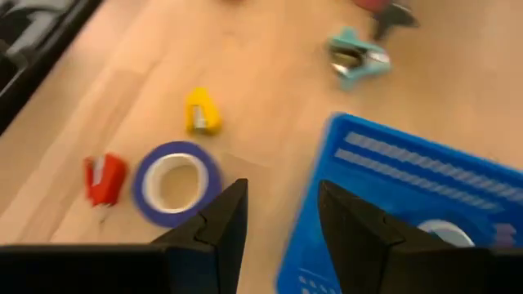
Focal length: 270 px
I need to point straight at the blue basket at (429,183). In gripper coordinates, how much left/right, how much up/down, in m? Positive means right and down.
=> 0.112, 0.035
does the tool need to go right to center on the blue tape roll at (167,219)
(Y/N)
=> N
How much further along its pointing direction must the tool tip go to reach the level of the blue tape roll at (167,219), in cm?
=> 5.4
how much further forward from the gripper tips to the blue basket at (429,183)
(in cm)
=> 7.3
